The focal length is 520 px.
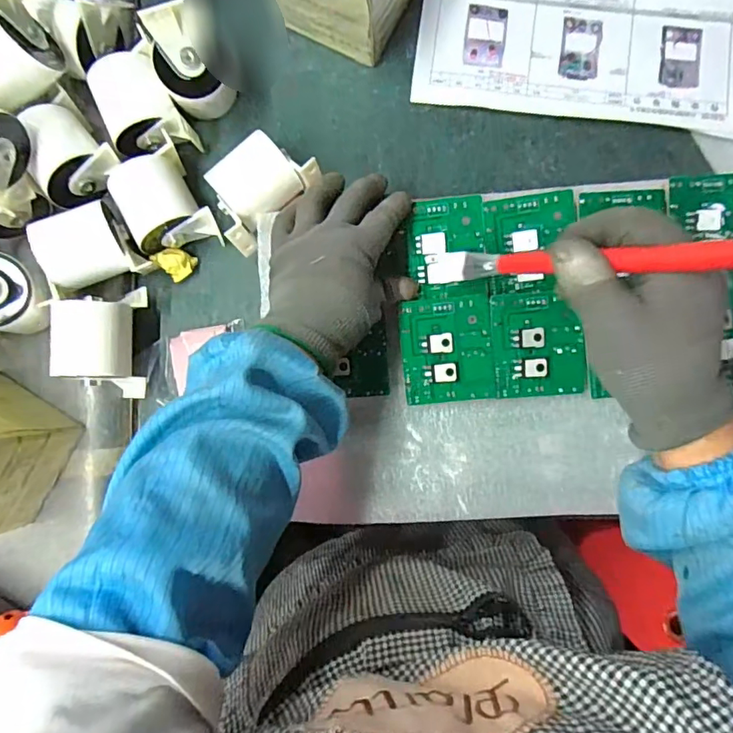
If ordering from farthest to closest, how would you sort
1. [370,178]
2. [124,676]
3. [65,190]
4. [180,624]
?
[65,190]
[370,178]
[180,624]
[124,676]

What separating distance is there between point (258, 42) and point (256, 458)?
1.413ft

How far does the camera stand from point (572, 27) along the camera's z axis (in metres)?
0.492

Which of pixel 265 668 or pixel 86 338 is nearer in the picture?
pixel 265 668

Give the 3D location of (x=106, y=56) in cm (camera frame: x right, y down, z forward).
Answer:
(-22.6, -26.9, 45.3)

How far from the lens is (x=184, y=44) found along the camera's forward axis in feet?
1.424

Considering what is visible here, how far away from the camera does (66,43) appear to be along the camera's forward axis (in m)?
0.449

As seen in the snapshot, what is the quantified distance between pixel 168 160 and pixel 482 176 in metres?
0.282

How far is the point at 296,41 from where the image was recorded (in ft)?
1.670

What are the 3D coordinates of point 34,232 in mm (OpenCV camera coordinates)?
(-270, -109, 424)

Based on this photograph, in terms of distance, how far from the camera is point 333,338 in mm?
347

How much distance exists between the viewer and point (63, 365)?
424 millimetres

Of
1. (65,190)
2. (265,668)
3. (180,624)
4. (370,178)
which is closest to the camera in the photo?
(180,624)

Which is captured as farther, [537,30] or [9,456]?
[537,30]

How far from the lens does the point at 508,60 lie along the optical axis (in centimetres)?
48.6

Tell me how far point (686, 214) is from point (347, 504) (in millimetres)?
357

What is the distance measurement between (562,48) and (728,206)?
0.694ft

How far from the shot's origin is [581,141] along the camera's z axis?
48.7cm

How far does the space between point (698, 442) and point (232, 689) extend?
35.4 centimetres

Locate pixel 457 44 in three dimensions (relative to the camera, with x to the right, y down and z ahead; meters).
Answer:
(0.085, -0.301, 0.487)

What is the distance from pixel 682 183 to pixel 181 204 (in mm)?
416

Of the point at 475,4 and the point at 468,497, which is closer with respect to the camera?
the point at 468,497

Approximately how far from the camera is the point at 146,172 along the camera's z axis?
17.75 inches
